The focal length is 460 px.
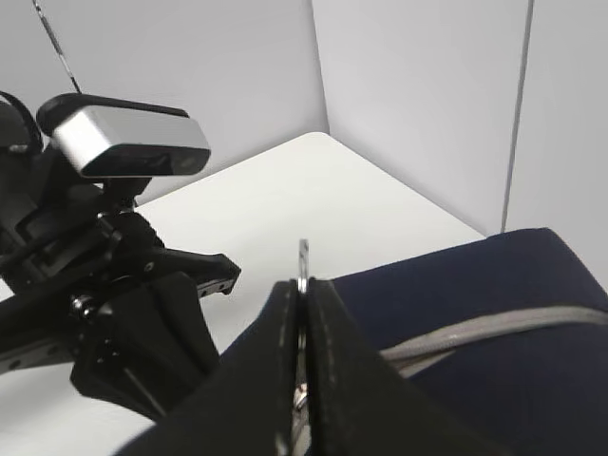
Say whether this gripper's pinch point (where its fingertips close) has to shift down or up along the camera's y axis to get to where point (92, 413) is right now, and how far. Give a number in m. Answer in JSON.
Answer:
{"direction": "down", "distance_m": 0.170}

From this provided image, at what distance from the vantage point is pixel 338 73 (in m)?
0.744

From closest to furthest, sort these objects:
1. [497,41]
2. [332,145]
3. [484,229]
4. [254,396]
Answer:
[254,396], [497,41], [484,229], [332,145]

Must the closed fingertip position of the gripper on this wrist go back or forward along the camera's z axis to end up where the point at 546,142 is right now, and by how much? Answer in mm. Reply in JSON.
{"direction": "forward", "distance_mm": 305}

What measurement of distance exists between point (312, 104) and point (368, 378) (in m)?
0.781

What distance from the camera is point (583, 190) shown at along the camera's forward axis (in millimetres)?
410

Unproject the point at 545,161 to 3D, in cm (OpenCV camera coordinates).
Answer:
(22.2, -4.5, 43.6)

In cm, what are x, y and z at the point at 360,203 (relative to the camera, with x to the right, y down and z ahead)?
(7.5, -0.9, 64.6)

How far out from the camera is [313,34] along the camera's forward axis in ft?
2.496

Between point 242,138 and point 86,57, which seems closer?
point 86,57

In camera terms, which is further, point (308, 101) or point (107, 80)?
point (308, 101)

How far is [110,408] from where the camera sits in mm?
453

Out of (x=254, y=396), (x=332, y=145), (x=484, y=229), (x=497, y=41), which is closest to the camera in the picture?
(x=254, y=396)

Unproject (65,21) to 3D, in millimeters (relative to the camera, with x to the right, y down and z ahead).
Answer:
(-299, -235, 583)

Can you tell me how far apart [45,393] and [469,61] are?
549 millimetres

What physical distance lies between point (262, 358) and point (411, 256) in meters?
0.486

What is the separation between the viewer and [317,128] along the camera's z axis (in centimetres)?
85.6

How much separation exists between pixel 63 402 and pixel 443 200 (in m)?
0.491

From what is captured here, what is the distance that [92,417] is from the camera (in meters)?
0.449

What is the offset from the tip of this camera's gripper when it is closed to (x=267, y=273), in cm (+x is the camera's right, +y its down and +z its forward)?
(-4.7, 5.1, 44.8)

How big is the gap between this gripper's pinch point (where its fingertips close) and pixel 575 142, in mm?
370

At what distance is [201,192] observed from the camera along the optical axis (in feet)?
2.445

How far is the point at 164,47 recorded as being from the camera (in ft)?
2.153

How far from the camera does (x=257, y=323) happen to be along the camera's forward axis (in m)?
0.093

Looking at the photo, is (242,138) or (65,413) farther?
(242,138)

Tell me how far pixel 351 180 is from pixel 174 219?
27.2cm

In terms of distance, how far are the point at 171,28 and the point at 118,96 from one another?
120 millimetres
